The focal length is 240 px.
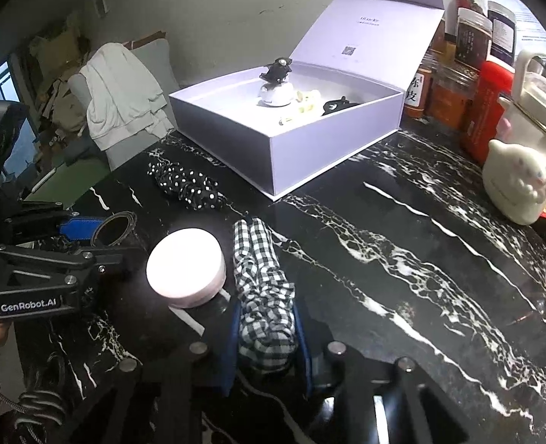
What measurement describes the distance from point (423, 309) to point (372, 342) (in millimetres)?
44

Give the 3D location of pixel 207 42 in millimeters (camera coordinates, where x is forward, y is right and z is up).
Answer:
(704, -249, 717)

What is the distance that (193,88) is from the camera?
0.940 ft

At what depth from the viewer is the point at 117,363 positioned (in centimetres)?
10.8

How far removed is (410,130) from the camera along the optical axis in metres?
0.283

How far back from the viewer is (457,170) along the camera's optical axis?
0.219m

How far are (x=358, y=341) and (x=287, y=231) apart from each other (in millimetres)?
91

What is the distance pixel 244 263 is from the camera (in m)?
0.128

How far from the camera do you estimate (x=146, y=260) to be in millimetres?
161

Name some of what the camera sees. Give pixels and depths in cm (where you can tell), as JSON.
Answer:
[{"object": "grey chair", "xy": [153, 68], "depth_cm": 71.8}, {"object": "cream character-shaped kettle", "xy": [527, 164]}, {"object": "white cloth", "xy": [115, 91], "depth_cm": 61.4}, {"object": "lid", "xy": [367, 34]}, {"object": "black-and-white checked scrunchie", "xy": [263, 282], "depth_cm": 11.6}]

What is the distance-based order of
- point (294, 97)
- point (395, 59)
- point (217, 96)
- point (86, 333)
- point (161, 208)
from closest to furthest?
1. point (86, 333)
2. point (161, 208)
3. point (395, 59)
4. point (217, 96)
5. point (294, 97)

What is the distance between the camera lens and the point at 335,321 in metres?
0.125

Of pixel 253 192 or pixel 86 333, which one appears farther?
pixel 253 192

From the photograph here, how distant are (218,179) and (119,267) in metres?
0.124

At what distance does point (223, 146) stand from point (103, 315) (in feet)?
0.596

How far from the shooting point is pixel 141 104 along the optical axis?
2.331ft

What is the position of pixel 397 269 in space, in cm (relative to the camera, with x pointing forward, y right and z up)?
(14.3, 8.6, -3.1)

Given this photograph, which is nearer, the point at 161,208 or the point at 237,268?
the point at 237,268
